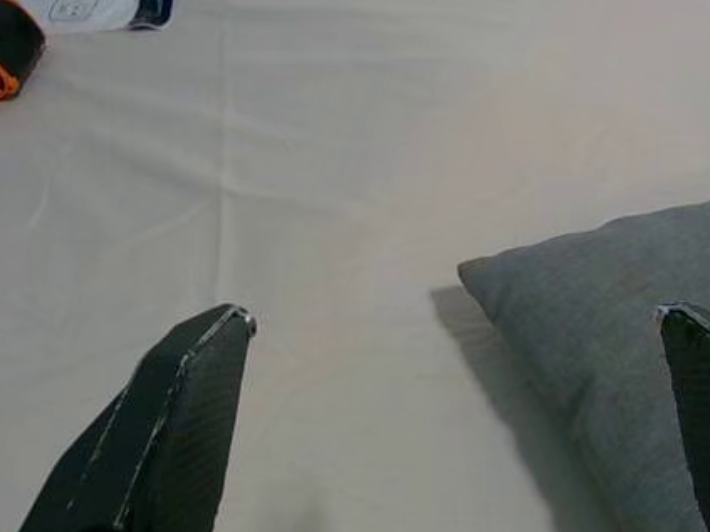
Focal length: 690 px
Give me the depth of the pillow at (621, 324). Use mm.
300
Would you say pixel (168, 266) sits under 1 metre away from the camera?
yes
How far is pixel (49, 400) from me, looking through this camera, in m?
0.441
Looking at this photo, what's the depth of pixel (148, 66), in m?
0.660
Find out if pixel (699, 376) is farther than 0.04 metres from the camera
yes
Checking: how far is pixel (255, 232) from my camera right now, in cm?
50.2
